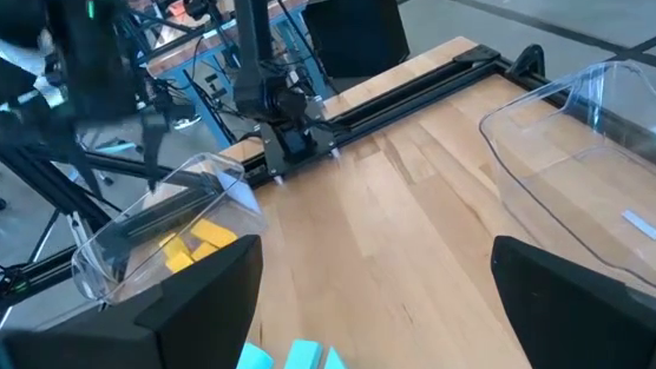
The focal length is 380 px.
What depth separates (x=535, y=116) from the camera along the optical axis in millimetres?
537

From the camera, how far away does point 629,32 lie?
198.1cm

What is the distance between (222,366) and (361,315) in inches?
13.65

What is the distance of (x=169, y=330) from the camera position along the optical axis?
64 mm

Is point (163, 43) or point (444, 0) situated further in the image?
point (444, 0)

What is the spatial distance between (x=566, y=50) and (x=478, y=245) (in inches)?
85.77

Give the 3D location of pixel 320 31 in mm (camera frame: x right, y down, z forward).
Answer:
(-48, -1012, 2547)

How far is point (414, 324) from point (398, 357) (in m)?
0.037

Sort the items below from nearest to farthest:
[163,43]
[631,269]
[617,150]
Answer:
[631,269] < [617,150] < [163,43]

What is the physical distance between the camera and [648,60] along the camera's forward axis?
5.808 ft

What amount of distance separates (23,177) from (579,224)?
73.0cm

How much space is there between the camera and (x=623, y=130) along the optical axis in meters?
0.441

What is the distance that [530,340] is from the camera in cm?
8.6

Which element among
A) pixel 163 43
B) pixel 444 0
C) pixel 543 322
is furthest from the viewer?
pixel 444 0

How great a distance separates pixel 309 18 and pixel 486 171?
2.308 metres

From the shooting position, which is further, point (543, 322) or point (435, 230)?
point (435, 230)

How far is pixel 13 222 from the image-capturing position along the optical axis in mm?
3097

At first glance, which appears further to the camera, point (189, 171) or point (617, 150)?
point (189, 171)

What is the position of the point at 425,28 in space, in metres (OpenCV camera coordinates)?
(0.755, -1.203, 2.952)

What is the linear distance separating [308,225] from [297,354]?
0.198 meters

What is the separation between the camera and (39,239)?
8.894ft

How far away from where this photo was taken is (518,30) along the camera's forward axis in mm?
2431

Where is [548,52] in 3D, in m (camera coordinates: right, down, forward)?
(1.241, -0.745, 2.117)
